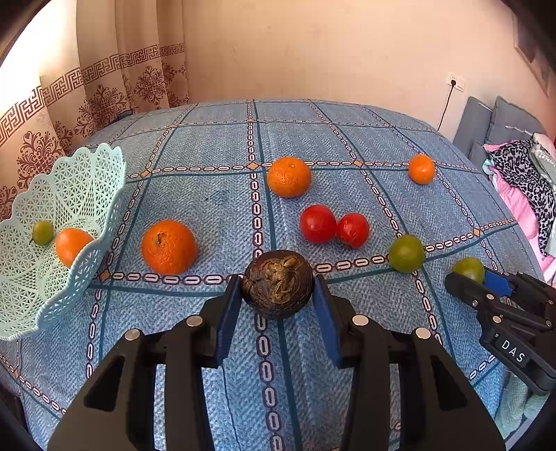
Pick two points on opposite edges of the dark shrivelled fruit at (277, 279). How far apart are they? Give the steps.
True size ≈ 3.8 cm
Edge pixels: (277, 250), (277, 318)
Size in pixels = 318 − 250 = 68 px
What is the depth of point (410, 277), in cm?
14.5
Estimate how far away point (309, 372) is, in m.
0.10
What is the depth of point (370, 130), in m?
0.31
